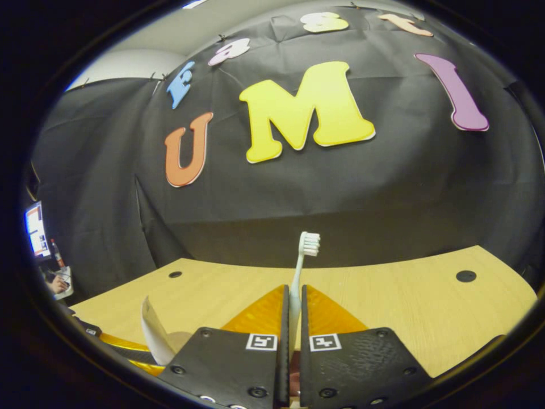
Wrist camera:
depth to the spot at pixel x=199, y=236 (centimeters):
62.0
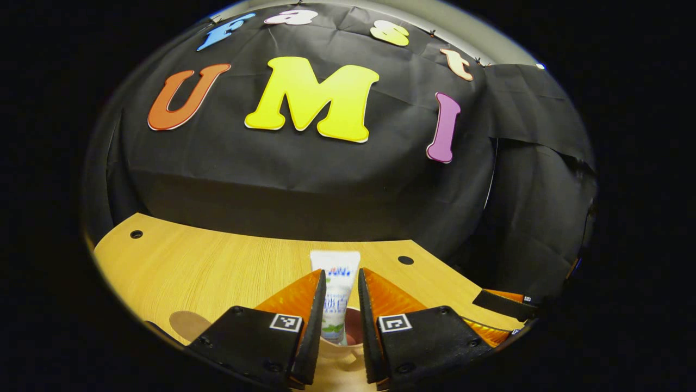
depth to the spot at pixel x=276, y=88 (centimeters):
34.6
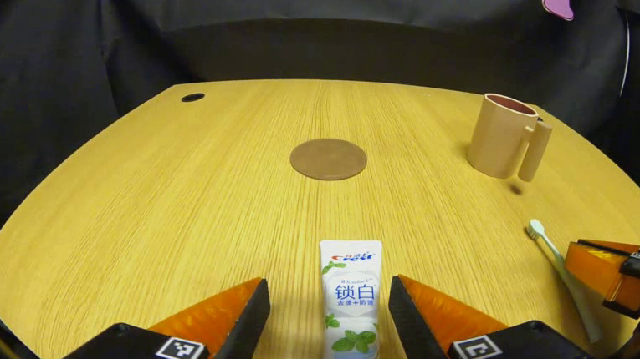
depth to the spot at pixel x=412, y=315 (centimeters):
10.6
